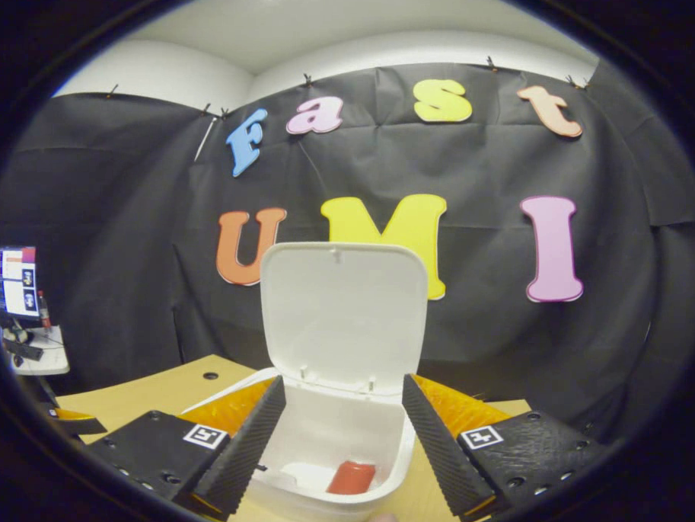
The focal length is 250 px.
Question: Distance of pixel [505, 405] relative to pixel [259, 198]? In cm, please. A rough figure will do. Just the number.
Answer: 110

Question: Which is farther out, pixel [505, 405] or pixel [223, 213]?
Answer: pixel [223, 213]

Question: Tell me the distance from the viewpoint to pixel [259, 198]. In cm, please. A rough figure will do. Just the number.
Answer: 79

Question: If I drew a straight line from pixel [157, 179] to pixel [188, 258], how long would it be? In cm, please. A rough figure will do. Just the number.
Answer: 48

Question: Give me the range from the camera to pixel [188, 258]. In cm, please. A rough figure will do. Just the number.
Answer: 87

